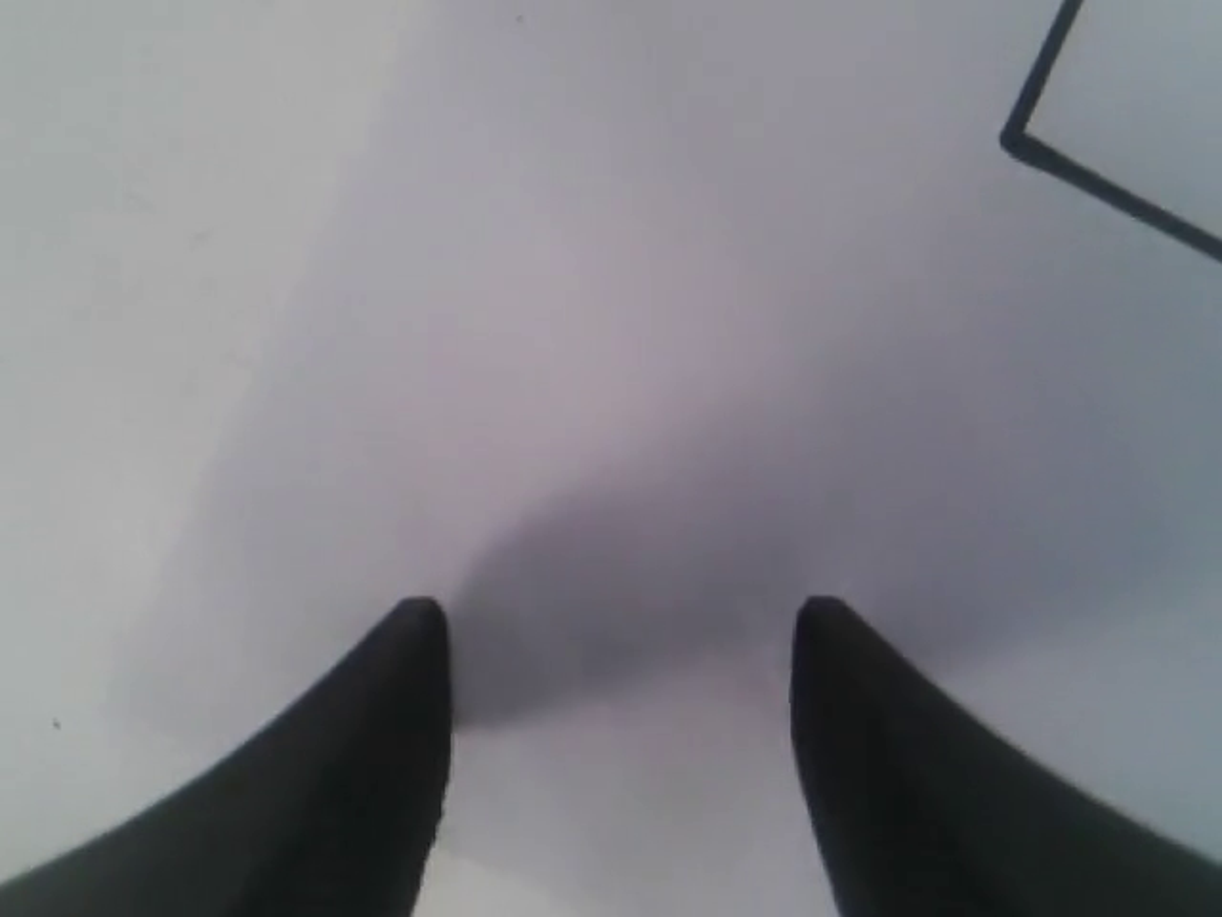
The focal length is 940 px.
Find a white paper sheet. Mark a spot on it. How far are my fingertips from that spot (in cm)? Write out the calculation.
Where the fingertips would meet: at (620, 666), depth ≈ 12.0 cm
White paper sheet: at (694, 323), depth ≈ 12.8 cm
Ahead = object depth - fingertip depth = 12.8 - 12.0 = 0.8 cm
Right of the fingertips ≈ 1.0 cm
Down from the fingertips ≈ -4.4 cm
Total distance = sqrt(ahead^2 + right^2 + down^2) = sqrt(0.8^2 + 1.0^2 + (-4.4)^2) = 4.6 cm
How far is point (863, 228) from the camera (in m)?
0.13
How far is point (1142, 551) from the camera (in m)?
0.13
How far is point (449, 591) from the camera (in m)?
0.13
